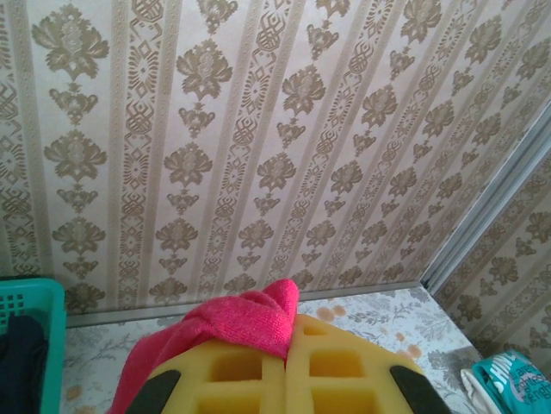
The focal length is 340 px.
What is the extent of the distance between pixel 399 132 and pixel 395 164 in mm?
68

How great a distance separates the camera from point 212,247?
0.601 m

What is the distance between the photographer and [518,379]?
64.1 cm

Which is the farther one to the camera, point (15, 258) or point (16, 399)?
point (15, 258)

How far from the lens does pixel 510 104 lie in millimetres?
639

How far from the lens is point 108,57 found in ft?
1.212

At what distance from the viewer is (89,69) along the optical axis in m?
0.370

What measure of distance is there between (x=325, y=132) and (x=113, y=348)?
19.10 inches

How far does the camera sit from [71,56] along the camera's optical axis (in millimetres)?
357

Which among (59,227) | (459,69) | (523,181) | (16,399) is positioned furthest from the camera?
(523,181)

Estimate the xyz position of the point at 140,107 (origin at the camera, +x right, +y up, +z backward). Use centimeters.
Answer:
(-17.1, 12.4, -41.3)

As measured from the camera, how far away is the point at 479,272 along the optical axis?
0.831 meters

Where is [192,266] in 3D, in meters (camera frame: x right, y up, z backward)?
(-0.157, -0.108, -0.612)

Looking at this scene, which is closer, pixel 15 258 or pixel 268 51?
pixel 268 51

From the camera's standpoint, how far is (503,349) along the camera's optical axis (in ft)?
2.529

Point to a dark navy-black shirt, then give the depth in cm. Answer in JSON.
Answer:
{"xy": [20, 363], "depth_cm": 39.0}

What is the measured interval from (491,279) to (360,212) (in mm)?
403

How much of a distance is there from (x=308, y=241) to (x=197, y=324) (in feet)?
2.005
